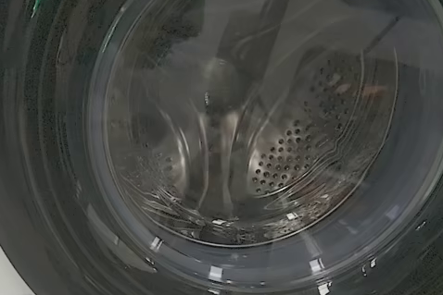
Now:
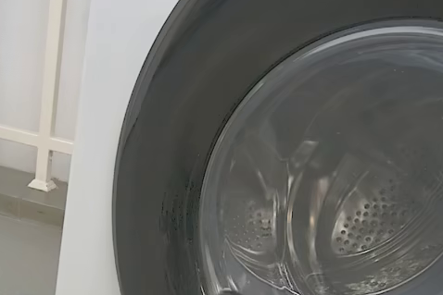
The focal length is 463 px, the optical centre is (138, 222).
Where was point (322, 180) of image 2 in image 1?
[231, 116]
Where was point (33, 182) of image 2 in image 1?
out of view
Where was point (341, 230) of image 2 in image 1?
[256, 170]
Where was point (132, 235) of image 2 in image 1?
[2, 195]
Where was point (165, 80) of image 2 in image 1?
out of view
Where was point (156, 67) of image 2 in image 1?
out of view
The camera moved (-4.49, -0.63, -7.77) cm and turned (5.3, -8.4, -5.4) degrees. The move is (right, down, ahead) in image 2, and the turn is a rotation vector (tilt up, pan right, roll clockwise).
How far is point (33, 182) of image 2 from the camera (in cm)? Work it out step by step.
Same point in image 1: out of view, so can't triangulate
Depth by eye ≈ 128.1 cm
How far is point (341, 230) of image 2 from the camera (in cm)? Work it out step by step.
Same point in image 1: (256, 170)
Lens distortion: small
Corrected for the turn = (256, 170) rotated by (-5.3, 8.4, 5.4) degrees = (333, 227)
Parallax in x = 333 - 341 = -8 px, too small to triangulate
Depth by eye ≈ 46.6 cm
